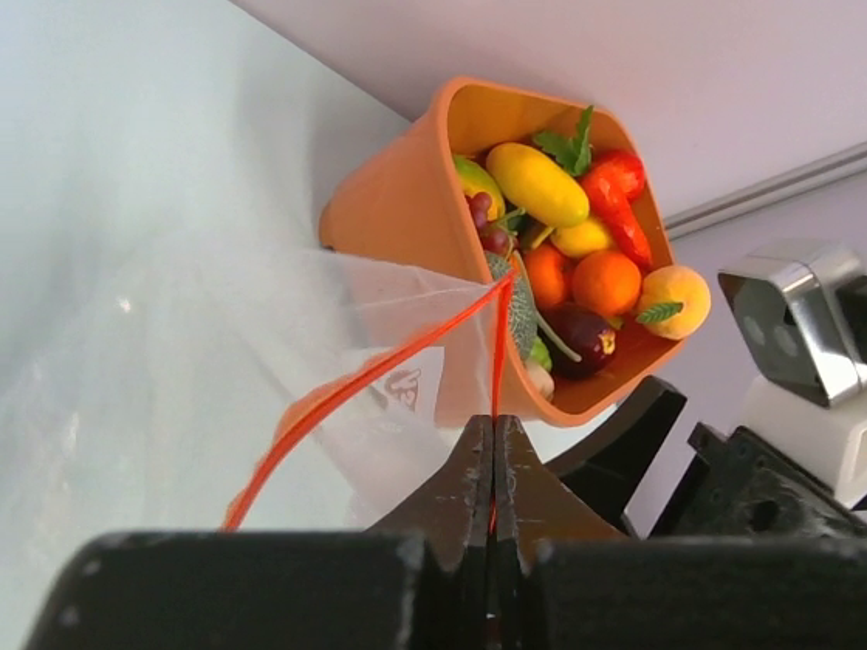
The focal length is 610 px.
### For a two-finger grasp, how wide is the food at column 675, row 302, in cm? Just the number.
7.5

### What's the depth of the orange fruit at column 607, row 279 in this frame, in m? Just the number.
0.646

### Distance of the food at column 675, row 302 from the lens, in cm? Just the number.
63.4

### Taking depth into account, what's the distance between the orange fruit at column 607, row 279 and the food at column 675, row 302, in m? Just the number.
0.075

